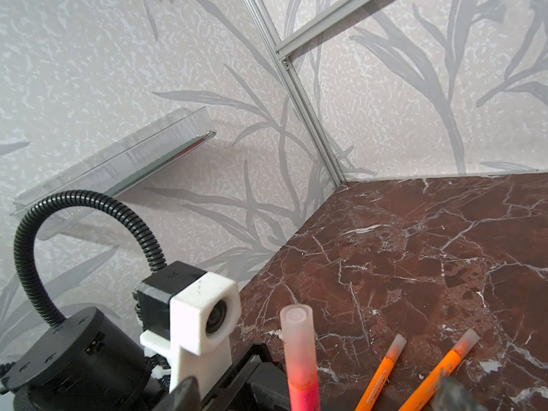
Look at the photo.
Operator: quick depth q: does the translucent pen cap at column 470, row 338 need to go farther from the cam or closer to the cam to get to the pale translucent cylindrical cap at column 297, row 314?
Robot: closer
Operator: Locate the pale translucent cylindrical cap at column 297, row 314 first; is the orange pen at column 421, row 398 on its left or right side in the image?
Robot: right
Operator: If the robot picked up the orange pen at column 421, row 398 and carried it to the pale translucent cylindrical cap at column 297, row 314, would that object end up farther from the camera or closer to it than where it started?
Robot: closer
Operator: Which way — right or left — should the gripper move to line up with the translucent pen cap at column 470, row 338?
Robot: right
